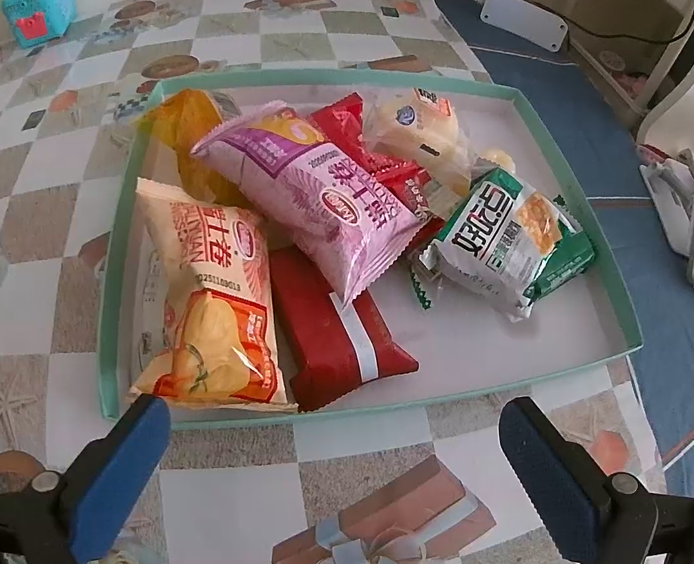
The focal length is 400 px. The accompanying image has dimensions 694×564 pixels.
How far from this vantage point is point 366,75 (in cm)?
26.7

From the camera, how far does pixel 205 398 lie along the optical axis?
13.0cm

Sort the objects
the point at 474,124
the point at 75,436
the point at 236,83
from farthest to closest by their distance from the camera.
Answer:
the point at 474,124
the point at 236,83
the point at 75,436

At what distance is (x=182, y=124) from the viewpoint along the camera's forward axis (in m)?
0.20

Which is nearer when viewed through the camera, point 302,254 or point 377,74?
point 302,254

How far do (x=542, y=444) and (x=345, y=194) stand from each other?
0.12m

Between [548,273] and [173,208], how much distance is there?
7.59 inches

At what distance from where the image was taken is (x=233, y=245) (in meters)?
0.15

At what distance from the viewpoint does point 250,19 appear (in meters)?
0.34

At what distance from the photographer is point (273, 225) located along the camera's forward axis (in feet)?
0.59

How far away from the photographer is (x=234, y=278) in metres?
0.14

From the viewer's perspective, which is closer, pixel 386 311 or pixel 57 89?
pixel 386 311

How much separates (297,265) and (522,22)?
0.48 m

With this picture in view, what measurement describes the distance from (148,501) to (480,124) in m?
0.34

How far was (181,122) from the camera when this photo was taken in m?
0.20

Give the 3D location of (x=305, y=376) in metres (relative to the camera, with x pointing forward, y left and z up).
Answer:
(0.166, 0.017, -0.040)

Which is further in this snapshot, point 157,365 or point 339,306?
point 339,306

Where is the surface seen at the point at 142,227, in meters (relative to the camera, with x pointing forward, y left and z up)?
(0.204, 0.116, 0.031)

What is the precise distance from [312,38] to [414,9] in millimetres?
164

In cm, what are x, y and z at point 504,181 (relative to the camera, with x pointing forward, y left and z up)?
(18.9, -8.2, 5.1)

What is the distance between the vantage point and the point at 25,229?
0.656ft

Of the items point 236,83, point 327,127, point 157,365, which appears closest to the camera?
point 157,365

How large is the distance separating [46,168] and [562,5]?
0.71 m
